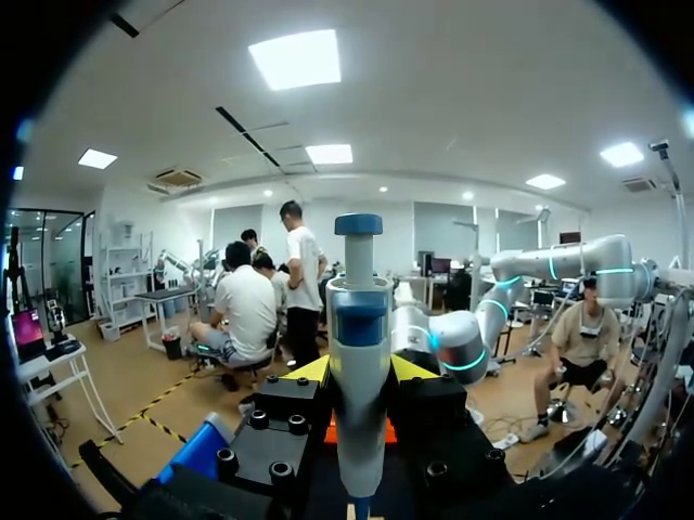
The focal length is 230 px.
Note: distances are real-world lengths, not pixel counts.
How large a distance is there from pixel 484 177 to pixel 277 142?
3415 millimetres

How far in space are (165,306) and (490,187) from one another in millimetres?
6787

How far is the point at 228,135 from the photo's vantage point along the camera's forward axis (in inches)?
78.92

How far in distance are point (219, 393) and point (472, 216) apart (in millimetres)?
6240

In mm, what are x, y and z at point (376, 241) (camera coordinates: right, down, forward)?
(442, -690, 5339)

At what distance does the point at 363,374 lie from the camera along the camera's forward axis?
0.08 metres

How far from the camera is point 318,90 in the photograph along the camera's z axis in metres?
1.48

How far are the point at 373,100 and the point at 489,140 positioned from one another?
152.2cm

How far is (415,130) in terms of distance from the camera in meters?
2.20

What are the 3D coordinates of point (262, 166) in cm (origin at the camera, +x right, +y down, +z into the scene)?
(-148.8, -163.9, 313.0)

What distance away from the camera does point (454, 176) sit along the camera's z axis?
3.60 m

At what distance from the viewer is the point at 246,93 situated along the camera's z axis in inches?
52.95

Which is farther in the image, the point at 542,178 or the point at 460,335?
the point at 542,178

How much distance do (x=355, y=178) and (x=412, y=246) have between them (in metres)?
2.36

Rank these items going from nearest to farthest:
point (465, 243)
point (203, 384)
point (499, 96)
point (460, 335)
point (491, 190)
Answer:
point (460, 335) < point (499, 96) < point (203, 384) < point (491, 190) < point (465, 243)

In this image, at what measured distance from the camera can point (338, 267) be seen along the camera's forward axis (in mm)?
4232

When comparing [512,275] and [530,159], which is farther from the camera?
[530,159]

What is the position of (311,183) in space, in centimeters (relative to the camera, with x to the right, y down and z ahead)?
(-84.7, -160.2, 396.9)

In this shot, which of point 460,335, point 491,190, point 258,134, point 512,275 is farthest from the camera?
point 491,190

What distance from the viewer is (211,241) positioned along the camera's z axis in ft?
17.87

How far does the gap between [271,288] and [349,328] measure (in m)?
1.65

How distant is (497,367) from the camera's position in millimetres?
1954

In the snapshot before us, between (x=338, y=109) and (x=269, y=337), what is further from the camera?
(x=338, y=109)
